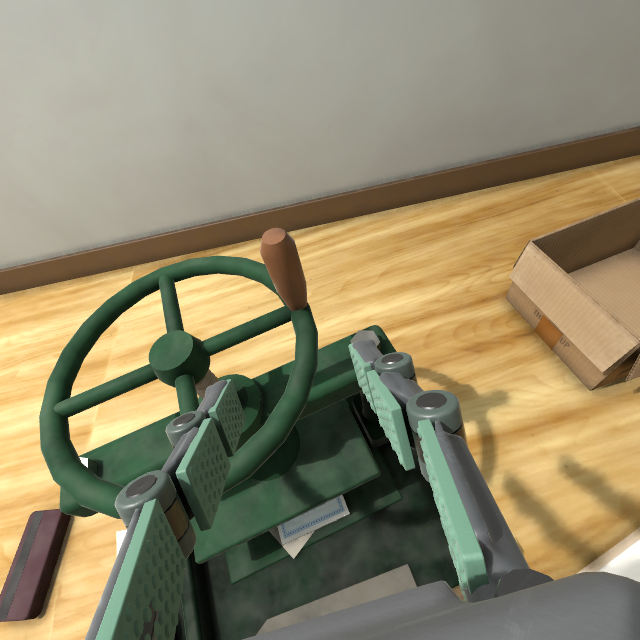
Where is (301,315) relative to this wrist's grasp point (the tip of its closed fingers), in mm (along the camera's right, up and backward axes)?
(-4, 41, -113)

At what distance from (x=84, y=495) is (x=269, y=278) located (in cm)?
20.2

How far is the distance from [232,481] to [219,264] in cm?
19.5

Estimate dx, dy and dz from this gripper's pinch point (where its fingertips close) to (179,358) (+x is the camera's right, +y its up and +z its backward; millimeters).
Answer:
(-96, 8, -100)

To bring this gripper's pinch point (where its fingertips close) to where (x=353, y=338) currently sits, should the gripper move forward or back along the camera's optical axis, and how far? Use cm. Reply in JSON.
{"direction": "forward", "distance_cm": 21.6}

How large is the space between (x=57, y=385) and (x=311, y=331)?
0.686ft

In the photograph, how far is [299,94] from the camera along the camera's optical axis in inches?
28.14

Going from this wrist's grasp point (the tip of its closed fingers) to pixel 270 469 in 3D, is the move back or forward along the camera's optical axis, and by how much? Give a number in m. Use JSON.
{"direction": "forward", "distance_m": 0.294}

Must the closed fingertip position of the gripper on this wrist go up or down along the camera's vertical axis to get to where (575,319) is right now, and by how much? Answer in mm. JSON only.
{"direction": "up", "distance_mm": 38}

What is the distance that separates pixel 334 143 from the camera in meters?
0.805

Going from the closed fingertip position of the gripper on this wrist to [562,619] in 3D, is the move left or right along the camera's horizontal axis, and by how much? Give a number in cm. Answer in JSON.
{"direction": "right", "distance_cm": 3.4}

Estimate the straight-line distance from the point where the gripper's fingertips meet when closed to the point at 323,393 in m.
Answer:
0.210

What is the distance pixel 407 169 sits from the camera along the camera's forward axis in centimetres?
88.1

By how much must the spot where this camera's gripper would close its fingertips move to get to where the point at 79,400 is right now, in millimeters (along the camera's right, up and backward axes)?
(-175, -25, -105)

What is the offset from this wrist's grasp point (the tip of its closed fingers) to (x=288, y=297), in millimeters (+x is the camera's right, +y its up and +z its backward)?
(-13, 54, -98)

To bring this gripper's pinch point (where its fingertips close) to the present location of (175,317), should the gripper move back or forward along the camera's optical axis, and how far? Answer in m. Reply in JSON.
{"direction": "forward", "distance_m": 0.139}

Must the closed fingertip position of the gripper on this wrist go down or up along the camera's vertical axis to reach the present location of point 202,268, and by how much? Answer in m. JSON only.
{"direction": "up", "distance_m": 0.087}

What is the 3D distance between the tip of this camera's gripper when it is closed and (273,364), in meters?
0.584

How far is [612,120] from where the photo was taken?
0.846 meters

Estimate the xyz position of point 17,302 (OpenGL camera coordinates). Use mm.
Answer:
(-860, 50, -998)
